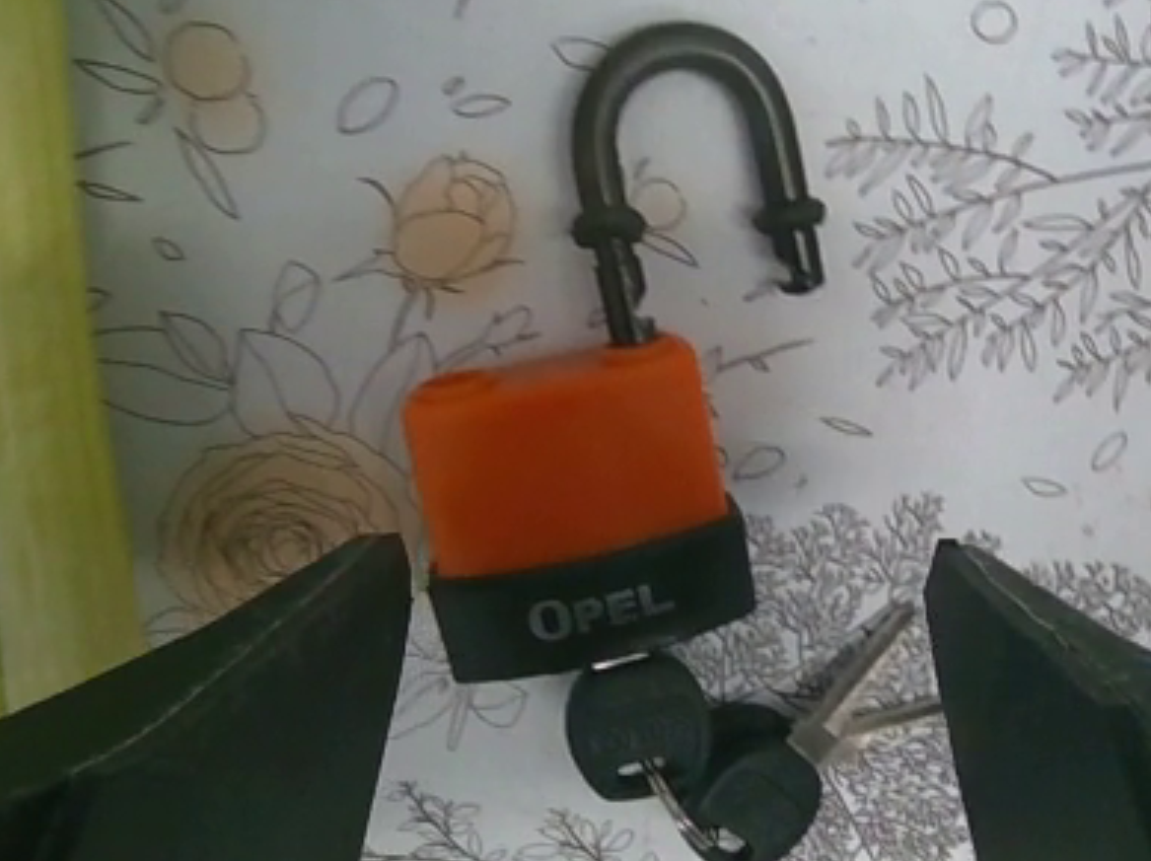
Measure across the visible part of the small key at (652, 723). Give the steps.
True span ≈ 2.3 cm
Edge pixels: (568, 746), (708, 709)
Span in the image = √((708 − 568)² + (746 − 709)²) = 145 px
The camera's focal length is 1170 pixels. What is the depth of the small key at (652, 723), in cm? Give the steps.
Depth = focal length × true span / span in the image = 1170 × 2.3 / 145 = 18.6 cm
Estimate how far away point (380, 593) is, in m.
0.143
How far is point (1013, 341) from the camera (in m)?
0.184
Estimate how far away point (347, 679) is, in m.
0.126
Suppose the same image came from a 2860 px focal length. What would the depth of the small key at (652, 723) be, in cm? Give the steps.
Depth = focal length × true span / span in the image = 2860 × 2.3 / 145 = 45.4 cm
